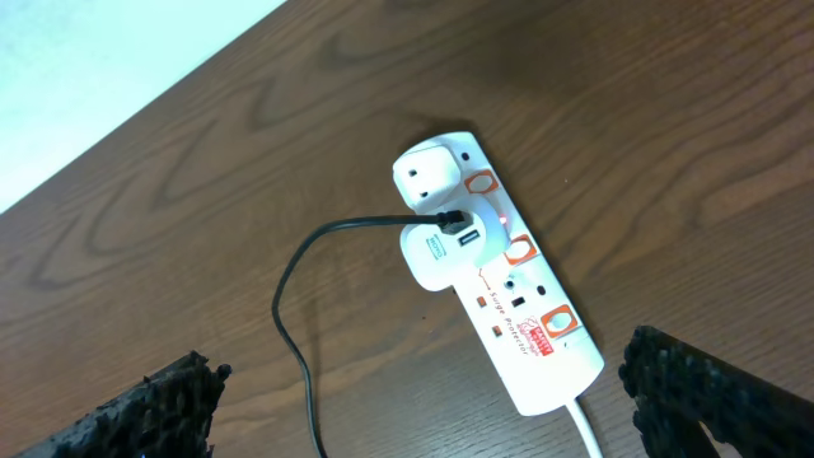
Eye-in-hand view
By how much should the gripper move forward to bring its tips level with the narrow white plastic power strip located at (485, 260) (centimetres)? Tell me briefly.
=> About 15.9 centimetres, forward only.
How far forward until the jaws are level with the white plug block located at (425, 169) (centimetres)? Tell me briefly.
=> Approximately 22.5 centimetres.
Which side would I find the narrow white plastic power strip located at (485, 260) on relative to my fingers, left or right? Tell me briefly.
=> I'm going with right.
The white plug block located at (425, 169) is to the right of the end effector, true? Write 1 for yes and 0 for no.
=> 1
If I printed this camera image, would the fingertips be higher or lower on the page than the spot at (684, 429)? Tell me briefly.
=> In the camera image, the fingertips appear higher than the spot at (684, 429).
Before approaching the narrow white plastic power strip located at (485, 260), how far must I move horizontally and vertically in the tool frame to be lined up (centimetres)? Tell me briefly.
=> Move 5.1 centimetres right and 5.7 centimetres down.
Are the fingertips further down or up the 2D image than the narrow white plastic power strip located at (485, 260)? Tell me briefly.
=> The fingertips are further down in the 2D image.
